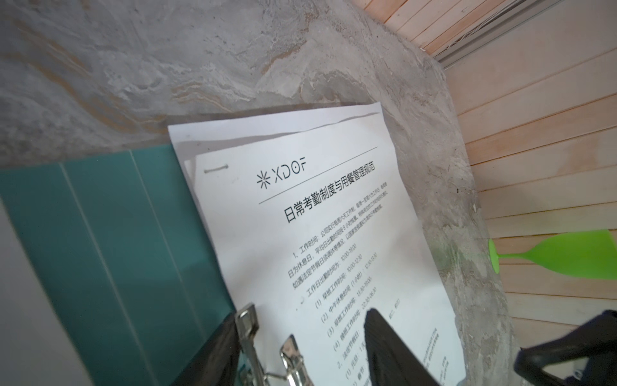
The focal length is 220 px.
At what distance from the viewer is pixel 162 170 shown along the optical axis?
0.10 m

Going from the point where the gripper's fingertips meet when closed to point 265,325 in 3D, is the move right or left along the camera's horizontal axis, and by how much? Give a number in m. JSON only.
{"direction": "left", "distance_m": 0.019}

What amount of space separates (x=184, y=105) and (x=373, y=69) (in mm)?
237

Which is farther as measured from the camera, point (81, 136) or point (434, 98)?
point (434, 98)

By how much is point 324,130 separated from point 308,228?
0.08 metres

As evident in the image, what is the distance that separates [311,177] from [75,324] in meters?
0.13

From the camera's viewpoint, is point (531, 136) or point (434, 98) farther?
point (531, 136)

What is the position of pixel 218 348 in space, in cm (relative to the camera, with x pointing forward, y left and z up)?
(7.2, 2.8, -4.7)

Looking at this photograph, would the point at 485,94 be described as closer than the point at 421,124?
No

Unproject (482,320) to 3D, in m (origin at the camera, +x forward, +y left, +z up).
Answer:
(0.364, -0.305, -0.192)

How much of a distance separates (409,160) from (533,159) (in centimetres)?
43.9

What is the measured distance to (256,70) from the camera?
0.474 ft

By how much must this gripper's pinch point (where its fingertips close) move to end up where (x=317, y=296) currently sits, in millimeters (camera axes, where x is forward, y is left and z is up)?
(46, -11, -8)

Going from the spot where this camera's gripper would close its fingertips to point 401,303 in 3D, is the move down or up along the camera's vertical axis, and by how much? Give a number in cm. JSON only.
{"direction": "down", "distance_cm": 4.1}

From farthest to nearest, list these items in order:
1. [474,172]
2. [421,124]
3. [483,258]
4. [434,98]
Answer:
1. [474,172]
2. [483,258]
3. [434,98]
4. [421,124]

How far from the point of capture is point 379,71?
27.4 centimetres

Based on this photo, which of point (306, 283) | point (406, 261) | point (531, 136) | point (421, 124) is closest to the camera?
point (306, 283)

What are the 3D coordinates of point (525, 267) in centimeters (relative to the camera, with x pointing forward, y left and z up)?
(52.5, -54.6, -15.6)

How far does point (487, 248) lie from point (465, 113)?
0.32m

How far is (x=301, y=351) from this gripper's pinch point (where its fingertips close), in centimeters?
4.4

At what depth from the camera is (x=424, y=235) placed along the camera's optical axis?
27.2 centimetres

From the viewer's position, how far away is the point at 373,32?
0.28 meters

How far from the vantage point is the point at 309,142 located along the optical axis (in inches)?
6.38

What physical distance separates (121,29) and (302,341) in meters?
0.17

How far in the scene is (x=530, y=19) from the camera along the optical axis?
0.45 m

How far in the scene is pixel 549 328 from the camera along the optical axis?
0.52m

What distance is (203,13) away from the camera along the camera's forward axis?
126 millimetres
